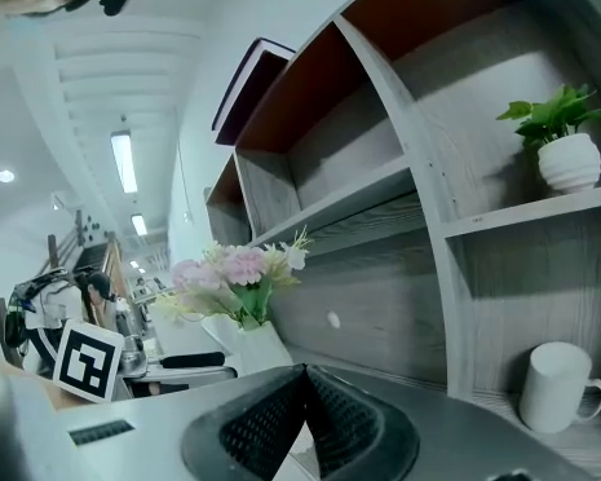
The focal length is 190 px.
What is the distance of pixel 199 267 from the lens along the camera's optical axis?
19.4 cm

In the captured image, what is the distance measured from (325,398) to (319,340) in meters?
0.455

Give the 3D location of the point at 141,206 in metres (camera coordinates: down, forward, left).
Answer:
(-0.638, 2.737, 2.581)

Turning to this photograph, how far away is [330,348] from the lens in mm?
459

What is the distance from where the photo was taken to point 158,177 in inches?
99.13

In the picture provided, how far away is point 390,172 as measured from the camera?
168 millimetres

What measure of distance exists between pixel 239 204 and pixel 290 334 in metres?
0.487

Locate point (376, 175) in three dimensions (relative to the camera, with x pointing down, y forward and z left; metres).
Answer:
(-0.064, 0.180, -0.072)

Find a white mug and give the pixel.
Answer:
[560,387]

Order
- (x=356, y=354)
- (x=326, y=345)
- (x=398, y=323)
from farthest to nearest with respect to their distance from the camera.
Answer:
(x=326, y=345) → (x=356, y=354) → (x=398, y=323)

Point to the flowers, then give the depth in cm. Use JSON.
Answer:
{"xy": [233, 268], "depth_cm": 18.9}

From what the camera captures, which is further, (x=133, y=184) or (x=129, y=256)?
(x=129, y=256)

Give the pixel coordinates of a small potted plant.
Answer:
(566,138)

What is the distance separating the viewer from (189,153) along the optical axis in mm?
1331

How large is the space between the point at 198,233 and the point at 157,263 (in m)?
2.528

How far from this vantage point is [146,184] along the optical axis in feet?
8.259

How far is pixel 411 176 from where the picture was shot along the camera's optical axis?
0.580ft

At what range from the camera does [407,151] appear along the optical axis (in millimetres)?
152

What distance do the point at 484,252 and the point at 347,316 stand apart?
29.2cm

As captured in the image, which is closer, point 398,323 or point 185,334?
point 398,323
